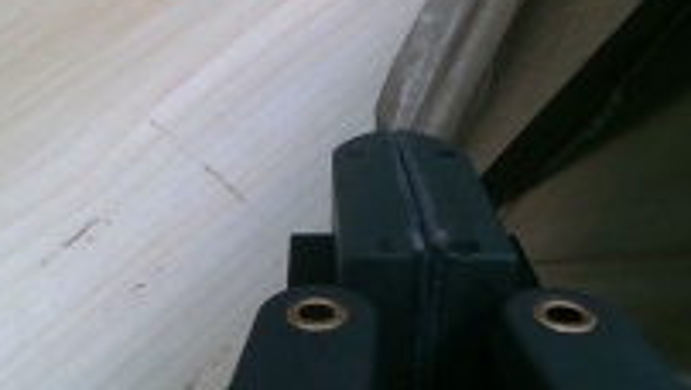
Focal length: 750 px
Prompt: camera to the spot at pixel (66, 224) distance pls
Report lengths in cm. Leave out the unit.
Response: 23.2

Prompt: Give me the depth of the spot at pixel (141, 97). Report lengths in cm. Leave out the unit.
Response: 25.7

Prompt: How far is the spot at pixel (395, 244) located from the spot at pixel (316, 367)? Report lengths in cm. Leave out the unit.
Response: 2.3

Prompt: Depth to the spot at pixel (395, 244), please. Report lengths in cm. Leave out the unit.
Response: 8.6

